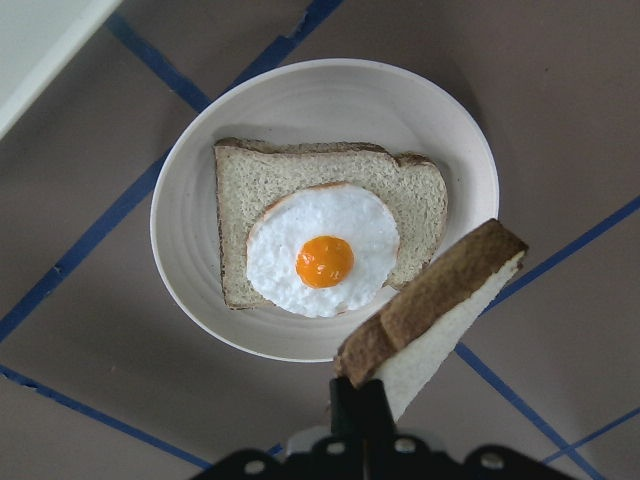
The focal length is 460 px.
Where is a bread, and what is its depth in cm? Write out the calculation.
Location: (401, 345)
Edges: (373, 377), (498, 222)
Size in the image = sqrt((498 - 373)^2 + (377 - 222)^2) = 199 px
Actual size: about 6.9 cm
Distance from the camera = focal length * actual size / size in the image = 460 * 6.9 / 199 = 15.9 cm
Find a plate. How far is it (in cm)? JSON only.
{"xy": [332, 99], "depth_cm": 23.5}
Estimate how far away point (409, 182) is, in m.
0.262
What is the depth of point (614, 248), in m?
0.336
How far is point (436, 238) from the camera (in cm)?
28.7
